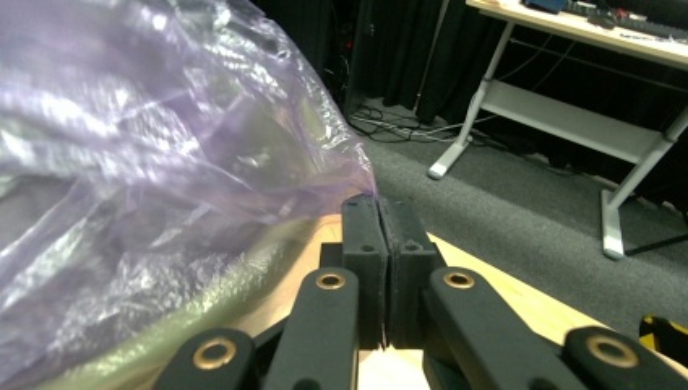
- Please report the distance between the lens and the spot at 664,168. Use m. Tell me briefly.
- Along the camera's viewing axis, the spot at 664,168 is 1.52m out.
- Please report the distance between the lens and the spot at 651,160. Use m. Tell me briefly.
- Along the camera's viewing axis, the spot at 651,160 is 1.43m out.
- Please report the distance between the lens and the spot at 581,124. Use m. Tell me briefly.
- Along the camera's viewing axis, the spot at 581,124 is 1.58m out.
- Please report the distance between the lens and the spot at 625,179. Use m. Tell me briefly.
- Along the camera's viewing axis, the spot at 625,179 is 1.54m out.
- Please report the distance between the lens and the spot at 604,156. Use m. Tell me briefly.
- Along the camera's viewing axis, the spot at 604,156 is 1.71m out.
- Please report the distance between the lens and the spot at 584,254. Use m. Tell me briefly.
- Along the camera's viewing axis, the spot at 584,254 is 1.37m out.
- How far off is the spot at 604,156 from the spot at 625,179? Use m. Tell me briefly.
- The distance of the spot at 625,179 from the spot at 604,156 is about 0.21m.
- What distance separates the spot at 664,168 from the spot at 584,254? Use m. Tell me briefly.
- Taking depth into account, the spot at 664,168 and the spot at 584,254 are 0.59m apart.
